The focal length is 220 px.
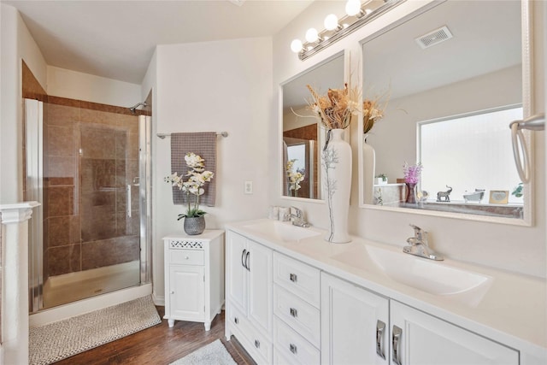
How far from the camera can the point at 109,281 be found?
2.43 m

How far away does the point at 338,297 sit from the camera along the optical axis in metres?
0.87

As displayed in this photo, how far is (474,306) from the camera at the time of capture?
0.69 m

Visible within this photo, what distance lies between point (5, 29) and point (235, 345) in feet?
9.35

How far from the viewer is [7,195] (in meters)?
1.63

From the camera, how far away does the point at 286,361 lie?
3.72 ft

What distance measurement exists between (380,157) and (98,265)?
10.3 feet

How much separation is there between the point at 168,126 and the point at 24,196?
124 centimetres

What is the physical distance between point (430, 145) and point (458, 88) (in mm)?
252

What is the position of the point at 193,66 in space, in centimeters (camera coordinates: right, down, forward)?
(-77, -112, 215)

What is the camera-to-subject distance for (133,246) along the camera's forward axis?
257cm

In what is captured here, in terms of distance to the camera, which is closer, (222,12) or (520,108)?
(520,108)

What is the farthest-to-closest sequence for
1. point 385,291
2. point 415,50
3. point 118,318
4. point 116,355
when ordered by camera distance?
point 118,318
point 116,355
point 415,50
point 385,291

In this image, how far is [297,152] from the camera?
5.77 ft

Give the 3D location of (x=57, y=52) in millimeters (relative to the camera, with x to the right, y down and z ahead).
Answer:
(-2212, -1332, 2291)

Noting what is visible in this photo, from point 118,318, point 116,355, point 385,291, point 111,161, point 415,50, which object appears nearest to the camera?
point 385,291

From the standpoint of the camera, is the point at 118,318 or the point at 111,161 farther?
the point at 111,161

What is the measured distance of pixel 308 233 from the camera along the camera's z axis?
1.49 m

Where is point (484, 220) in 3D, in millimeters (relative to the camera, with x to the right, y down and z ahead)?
(812, 148, 861)

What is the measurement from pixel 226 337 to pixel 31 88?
267 centimetres

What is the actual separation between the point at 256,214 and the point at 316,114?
1.08 m

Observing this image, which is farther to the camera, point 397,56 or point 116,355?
point 116,355

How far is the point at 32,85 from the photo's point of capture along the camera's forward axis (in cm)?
198
